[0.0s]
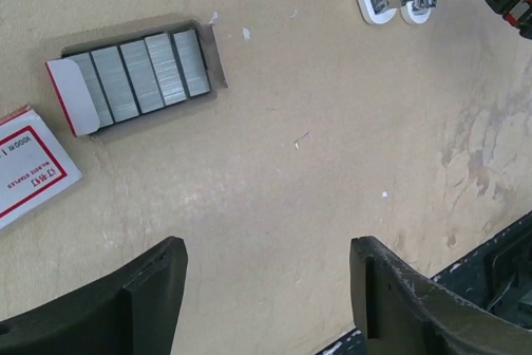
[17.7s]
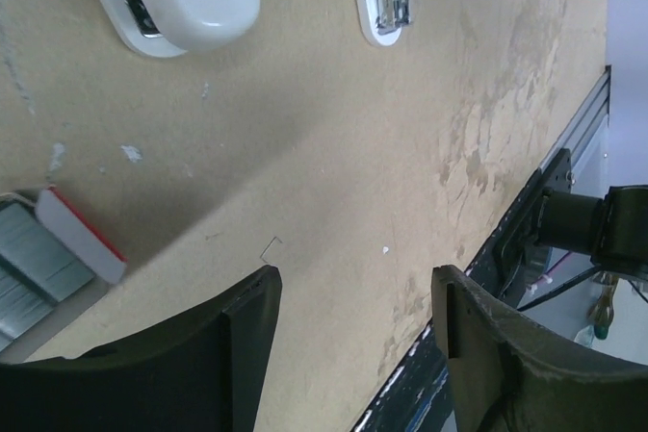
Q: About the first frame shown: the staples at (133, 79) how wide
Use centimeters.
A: 3.9cm
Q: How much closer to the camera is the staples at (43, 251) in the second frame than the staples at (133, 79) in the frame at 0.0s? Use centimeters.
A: 9.6cm
